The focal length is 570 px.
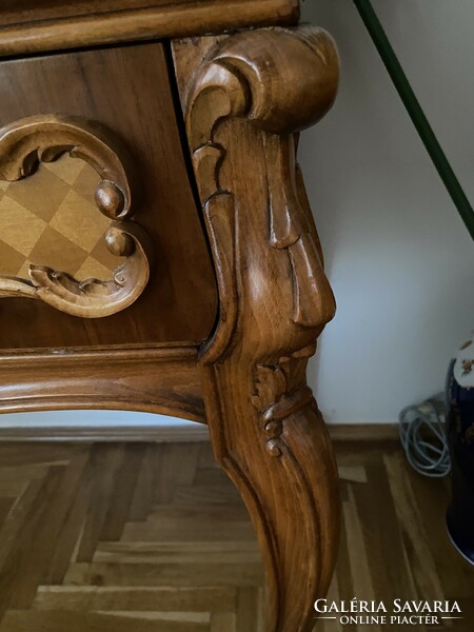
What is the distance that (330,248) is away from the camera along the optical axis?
3.24 feet

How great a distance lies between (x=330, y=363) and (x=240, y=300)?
74 centimetres

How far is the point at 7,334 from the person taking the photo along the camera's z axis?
0.43m

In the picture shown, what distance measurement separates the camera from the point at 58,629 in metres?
0.84

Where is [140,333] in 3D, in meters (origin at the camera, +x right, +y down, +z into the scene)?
(-0.07, 0.01, 0.42)

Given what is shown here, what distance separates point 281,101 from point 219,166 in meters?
0.06

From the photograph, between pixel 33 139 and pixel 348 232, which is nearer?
pixel 33 139

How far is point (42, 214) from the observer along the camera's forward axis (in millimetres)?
377

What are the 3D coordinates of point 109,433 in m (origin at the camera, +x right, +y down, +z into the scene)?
(-0.27, 0.25, 1.21)

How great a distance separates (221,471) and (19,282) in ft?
2.64

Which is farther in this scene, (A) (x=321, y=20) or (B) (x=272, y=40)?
(A) (x=321, y=20)

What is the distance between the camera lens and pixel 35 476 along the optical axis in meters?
1.15

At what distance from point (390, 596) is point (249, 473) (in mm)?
532

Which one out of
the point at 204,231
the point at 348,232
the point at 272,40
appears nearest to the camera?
the point at 272,40

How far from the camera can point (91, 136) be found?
33cm

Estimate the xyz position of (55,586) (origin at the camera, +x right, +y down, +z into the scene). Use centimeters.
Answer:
(-29, 43, 92)

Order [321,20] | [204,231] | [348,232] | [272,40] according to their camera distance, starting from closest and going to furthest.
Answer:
[272,40], [204,231], [321,20], [348,232]

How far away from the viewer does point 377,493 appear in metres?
1.04

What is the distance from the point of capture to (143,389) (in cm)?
47

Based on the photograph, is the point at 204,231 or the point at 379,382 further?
the point at 379,382

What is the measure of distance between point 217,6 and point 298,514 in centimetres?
37

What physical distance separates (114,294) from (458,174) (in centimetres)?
70

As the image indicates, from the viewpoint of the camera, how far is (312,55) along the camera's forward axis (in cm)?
30
